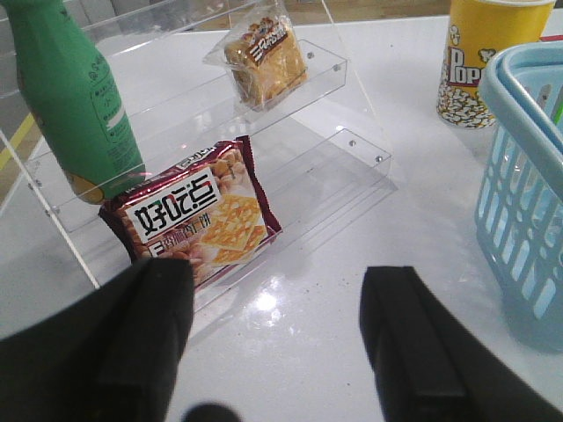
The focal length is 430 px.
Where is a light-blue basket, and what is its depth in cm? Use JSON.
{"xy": [519, 213], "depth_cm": 36.7}
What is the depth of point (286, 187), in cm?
53.3
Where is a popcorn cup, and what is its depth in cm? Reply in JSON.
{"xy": [486, 26], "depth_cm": 49.1}
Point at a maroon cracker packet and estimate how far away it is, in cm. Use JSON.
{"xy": [202, 211], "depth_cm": 38.6}
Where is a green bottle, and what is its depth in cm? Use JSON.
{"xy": [65, 78], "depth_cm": 30.6}
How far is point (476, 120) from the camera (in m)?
0.583
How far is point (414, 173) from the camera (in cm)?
53.8
